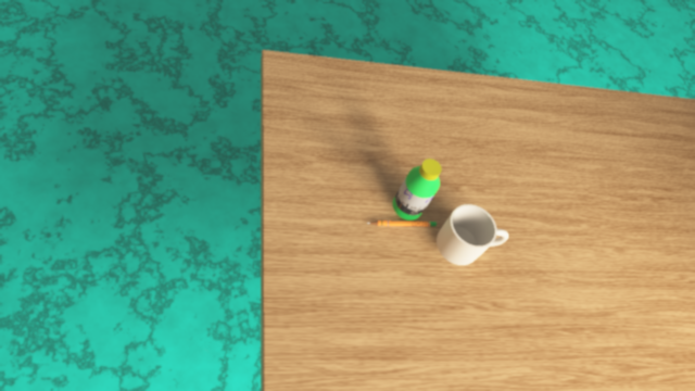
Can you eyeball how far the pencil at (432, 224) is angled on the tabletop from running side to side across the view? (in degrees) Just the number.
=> 6
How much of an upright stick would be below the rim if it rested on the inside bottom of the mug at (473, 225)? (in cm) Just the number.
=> 6
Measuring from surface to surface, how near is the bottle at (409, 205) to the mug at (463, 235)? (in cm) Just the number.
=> 4
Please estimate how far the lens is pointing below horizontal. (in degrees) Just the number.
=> 55
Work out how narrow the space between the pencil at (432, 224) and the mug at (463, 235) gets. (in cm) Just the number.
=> 1
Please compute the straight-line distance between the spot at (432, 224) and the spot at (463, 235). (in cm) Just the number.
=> 5
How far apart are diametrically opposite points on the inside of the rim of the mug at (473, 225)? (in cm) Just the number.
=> 7
